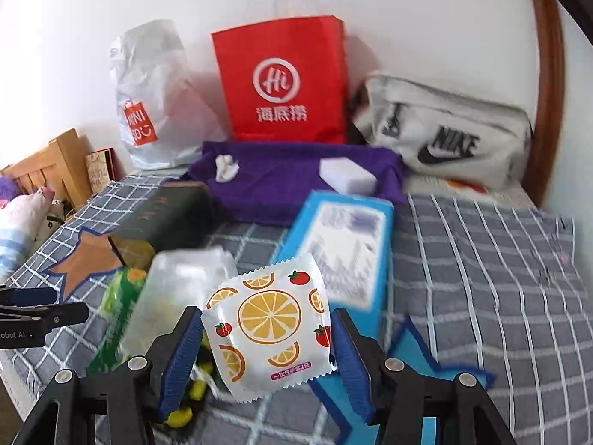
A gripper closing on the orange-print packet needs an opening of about 6 cm.
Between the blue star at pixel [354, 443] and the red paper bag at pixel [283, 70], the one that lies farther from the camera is the red paper bag.
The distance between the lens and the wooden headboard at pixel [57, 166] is 79 cm.
